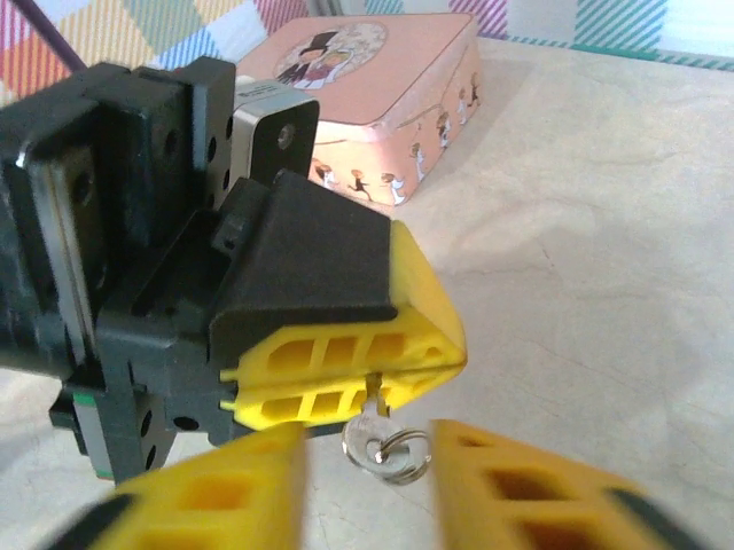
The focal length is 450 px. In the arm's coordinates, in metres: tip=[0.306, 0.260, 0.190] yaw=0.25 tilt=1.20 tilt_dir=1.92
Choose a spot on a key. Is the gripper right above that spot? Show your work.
Key: at (375, 435)
Spot straight below the gripper: below the image
Offset right in the image ≈ -0.001 m
Offset up in the image ≈ 0.005 m
Image right, in the arm's axes = (cos(yaw), sin(yaw)) = (cos(0.25), sin(0.25)) = (0.969, 0.247)
Image up, in the arm's axes = (-sin(yaw), cos(yaw)) = (-0.247, 0.969)
Move = offset right · image right + offset up · image up = -0.001 · (0.969, 0.247) + 0.005 · (-0.247, 0.969) = (-0.002, 0.005) m
Target = tip + move = (0.306, 0.260) + (-0.002, 0.005) = (0.304, 0.265) m
Distance to move = √((-0.002)² + 0.005²) = 0.005 m
Lined up (within 0.02 m)? 0.005 < 0.02, so yes
